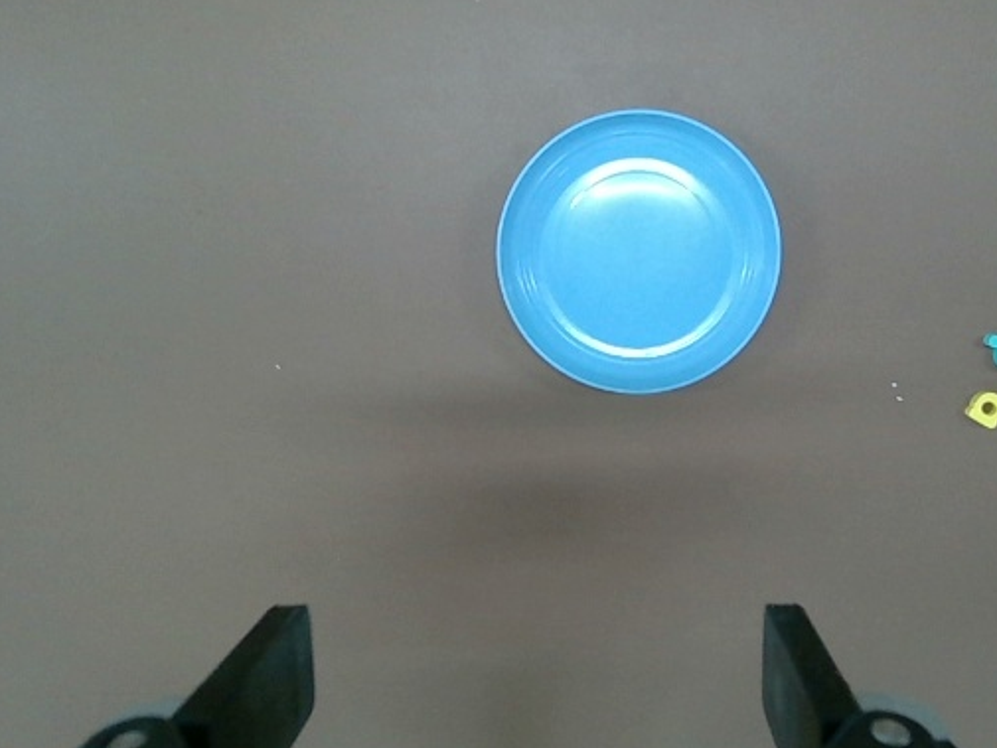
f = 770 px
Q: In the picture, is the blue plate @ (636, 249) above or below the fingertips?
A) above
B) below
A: A
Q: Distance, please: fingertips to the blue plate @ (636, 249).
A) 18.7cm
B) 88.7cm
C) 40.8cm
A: C
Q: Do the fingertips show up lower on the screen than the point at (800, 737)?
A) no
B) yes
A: A
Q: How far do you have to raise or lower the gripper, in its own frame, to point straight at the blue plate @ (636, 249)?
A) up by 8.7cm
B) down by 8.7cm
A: A
